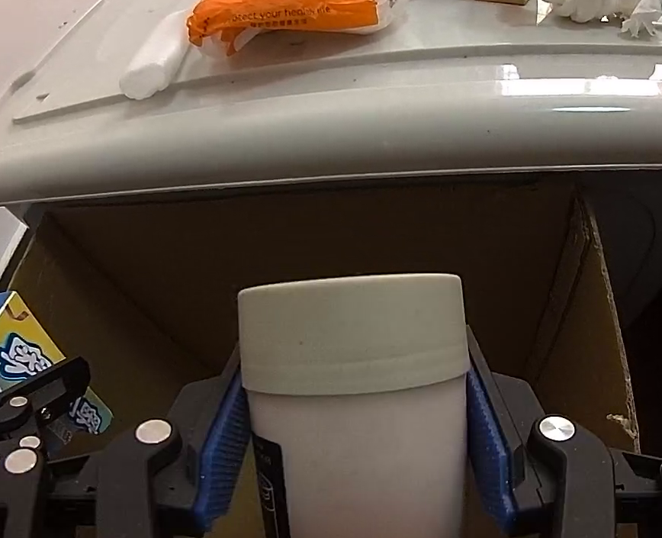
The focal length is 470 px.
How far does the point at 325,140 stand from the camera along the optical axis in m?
0.200

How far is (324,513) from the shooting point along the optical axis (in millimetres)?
83

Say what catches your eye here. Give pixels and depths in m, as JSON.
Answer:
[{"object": "orange bag", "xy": [293, 4], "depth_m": 0.209}, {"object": "white bottle", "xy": [354, 454], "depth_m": 0.082}, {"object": "white roll", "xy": [152, 65], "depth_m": 0.235}, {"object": "grey bin lid", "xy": [277, 149], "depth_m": 0.206}]

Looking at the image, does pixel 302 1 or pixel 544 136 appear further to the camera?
pixel 302 1

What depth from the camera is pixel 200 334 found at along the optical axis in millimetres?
445

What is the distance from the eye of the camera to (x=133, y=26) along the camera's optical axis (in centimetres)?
35.7

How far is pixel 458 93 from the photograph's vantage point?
0.623 ft

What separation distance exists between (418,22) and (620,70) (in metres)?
0.121

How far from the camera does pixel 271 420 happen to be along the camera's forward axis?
8.9cm

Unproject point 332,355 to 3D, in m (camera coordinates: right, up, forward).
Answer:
(0.000, -0.015, 0.082)

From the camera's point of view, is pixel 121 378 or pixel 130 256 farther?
pixel 121 378

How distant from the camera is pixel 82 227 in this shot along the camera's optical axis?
0.312 m

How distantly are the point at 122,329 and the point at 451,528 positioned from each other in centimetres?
37.8

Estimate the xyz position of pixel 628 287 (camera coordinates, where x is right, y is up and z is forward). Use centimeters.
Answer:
(24.2, -2.0, 32.8)

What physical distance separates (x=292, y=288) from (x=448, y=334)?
31 millimetres

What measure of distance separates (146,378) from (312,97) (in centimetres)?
33.3

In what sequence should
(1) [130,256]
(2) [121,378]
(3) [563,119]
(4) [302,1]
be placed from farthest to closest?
(2) [121,378] > (1) [130,256] > (4) [302,1] > (3) [563,119]

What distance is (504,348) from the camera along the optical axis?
37.7 cm
